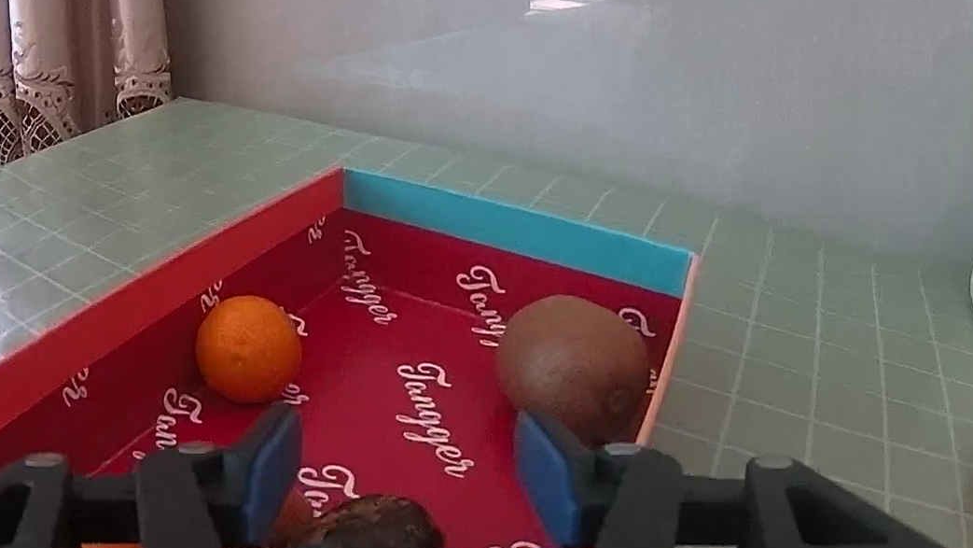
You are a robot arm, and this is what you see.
How broad is the tangerine at (246, 339)? Measure in mm.
Close to 38 millimetres.
From this vantage point, how far off is the tangerine at (246, 339)? Measure in mm.
About 237 millimetres.
Distance of the dark fruit at (381, 545) from the lens? Measure in mm.
The depth is 164 millimetres.
